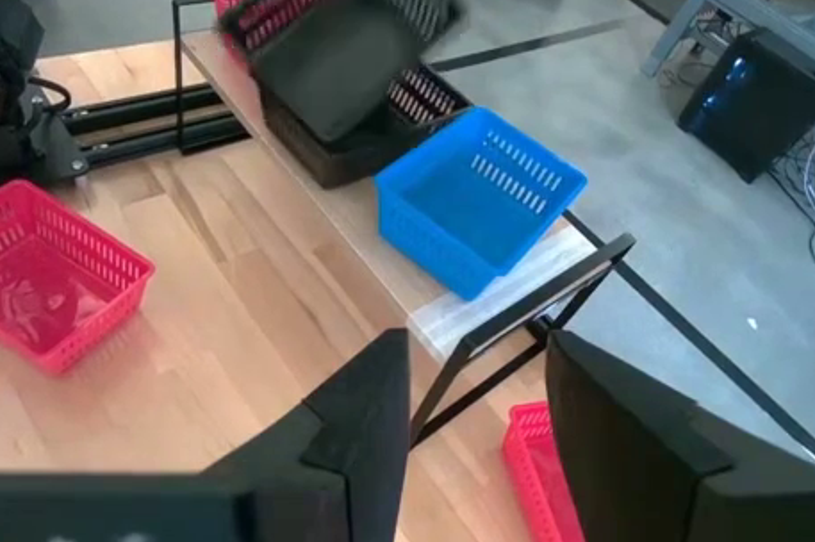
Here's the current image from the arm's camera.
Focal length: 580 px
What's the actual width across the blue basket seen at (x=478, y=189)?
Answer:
Roughly 126 millimeters.
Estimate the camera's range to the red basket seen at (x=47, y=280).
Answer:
Roughly 501 millimeters.
